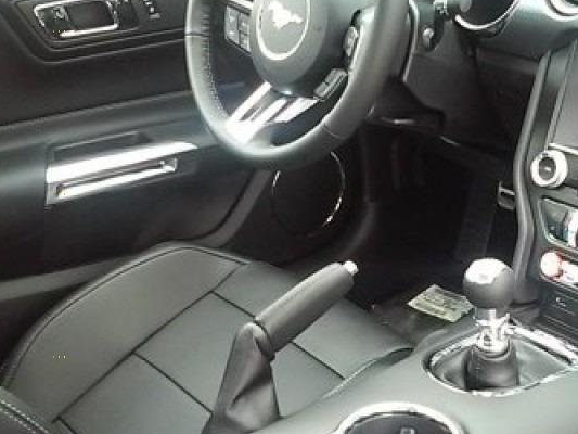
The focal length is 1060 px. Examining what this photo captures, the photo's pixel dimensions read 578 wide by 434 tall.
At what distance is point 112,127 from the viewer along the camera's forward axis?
75.3 inches

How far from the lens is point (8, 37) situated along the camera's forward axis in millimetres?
1810

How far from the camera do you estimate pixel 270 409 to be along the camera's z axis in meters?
1.20

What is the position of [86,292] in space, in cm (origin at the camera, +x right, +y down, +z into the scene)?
(-32, 12, 174)

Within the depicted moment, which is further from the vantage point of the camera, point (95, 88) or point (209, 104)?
point (95, 88)

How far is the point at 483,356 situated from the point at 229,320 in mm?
522

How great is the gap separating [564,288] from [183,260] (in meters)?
0.66

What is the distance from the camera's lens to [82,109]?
1.90 metres

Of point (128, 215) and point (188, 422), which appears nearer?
point (188, 422)

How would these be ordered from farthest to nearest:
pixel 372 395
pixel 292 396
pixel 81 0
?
pixel 81 0 → pixel 292 396 → pixel 372 395

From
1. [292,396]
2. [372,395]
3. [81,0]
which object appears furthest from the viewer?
[81,0]

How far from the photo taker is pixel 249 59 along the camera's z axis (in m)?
1.77

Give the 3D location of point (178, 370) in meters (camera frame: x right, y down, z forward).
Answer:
(-0.16, 0.22, 1.58)

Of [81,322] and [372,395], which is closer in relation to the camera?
[372,395]

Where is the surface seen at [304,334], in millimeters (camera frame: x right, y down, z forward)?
(23, 172, 1562)

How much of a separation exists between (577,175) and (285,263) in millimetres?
823

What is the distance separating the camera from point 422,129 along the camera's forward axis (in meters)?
1.70

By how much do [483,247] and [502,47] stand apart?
0.63 m

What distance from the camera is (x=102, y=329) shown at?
169 cm

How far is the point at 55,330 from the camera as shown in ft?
5.58

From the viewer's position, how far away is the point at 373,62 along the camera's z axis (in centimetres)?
132

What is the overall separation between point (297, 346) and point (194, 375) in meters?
0.15

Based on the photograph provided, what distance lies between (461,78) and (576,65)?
0.75 ft
